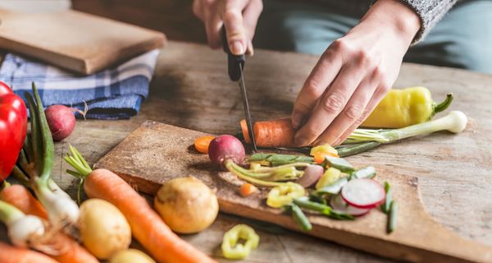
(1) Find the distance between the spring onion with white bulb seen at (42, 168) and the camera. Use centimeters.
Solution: 80.5 cm
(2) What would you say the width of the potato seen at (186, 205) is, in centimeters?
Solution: 5.3 cm
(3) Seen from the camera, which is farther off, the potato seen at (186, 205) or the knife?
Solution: the knife
